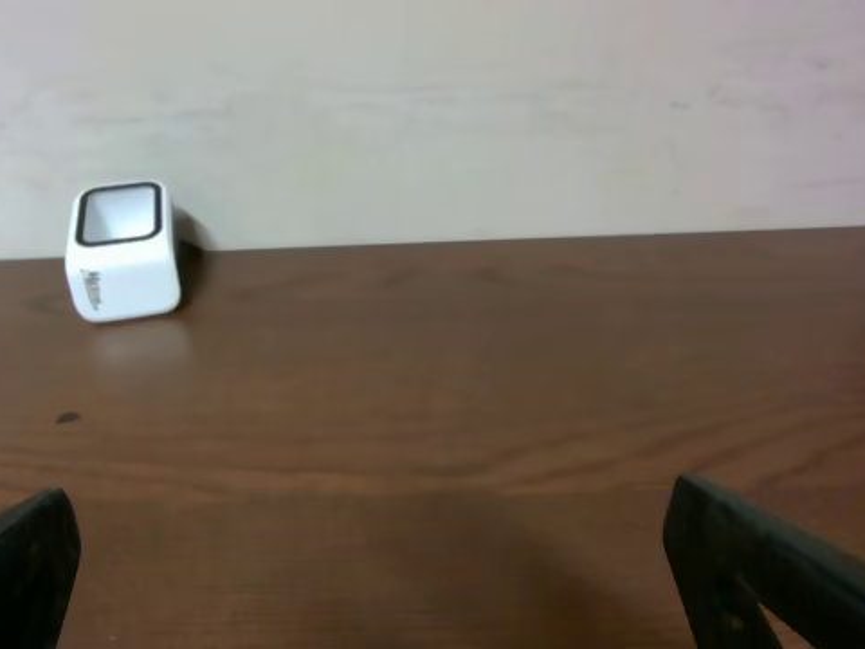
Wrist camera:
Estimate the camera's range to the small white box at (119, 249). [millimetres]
The small white box at (119, 249) sits about 470 millimetres away.
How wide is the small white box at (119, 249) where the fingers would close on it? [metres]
About 0.085 metres, judging by the image.
